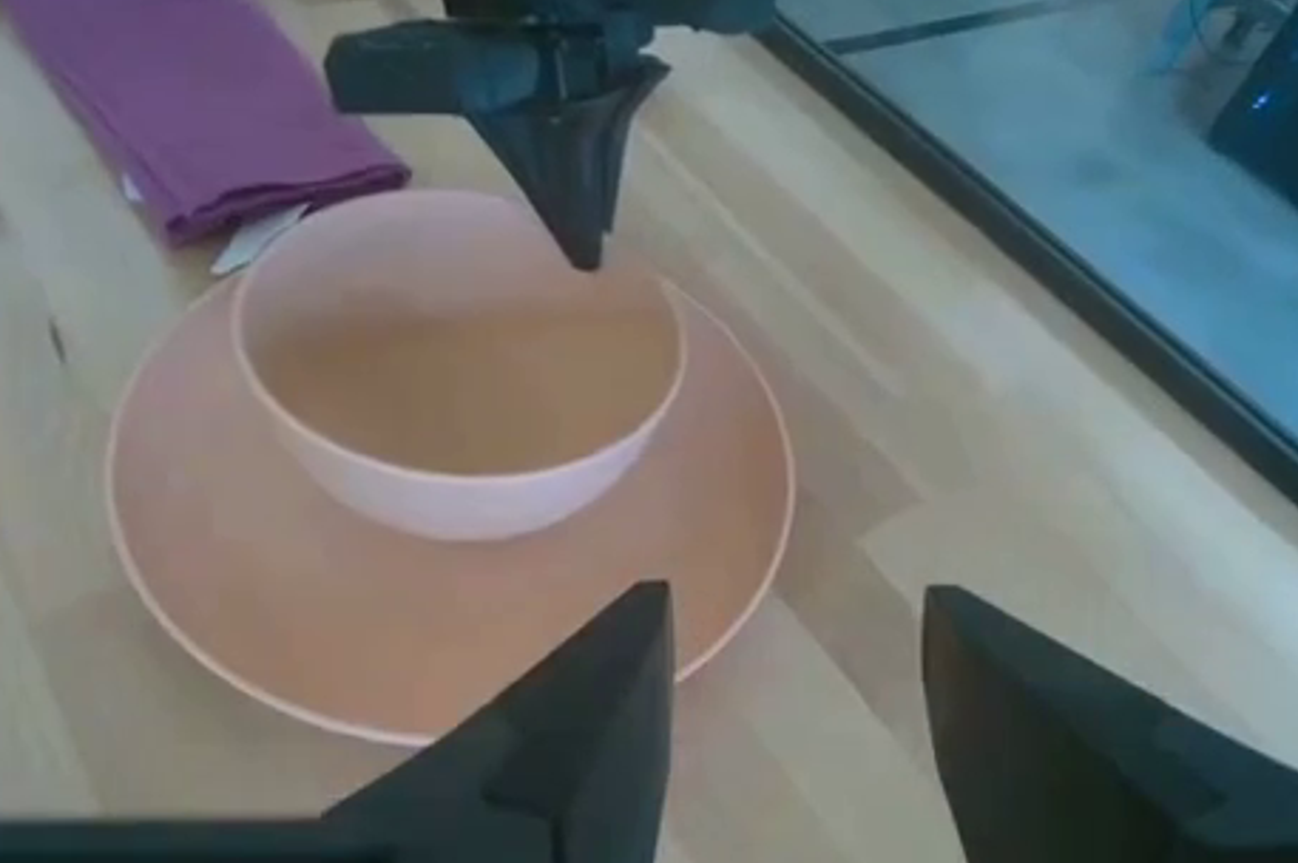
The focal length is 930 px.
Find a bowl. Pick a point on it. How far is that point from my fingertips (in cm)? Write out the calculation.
Where the fingertips would meet: at (818, 624), depth ≈ 10.9 cm
Bowl: at (461, 367), depth ≈ 42.1 cm
Forward = object depth − fingertip depth = 42.1 − 10.9 = 31.2 cm
Right of the fingertips ≈ -13.2 cm
Down from the fingertips ≈ -6.3 cm
Distance = √(forward² + right² + down²) = √(31.2² + (-13.2)² + (-6.3)²) = 34.5 cm
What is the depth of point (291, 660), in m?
0.32
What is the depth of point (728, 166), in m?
0.58
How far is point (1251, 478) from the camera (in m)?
0.52
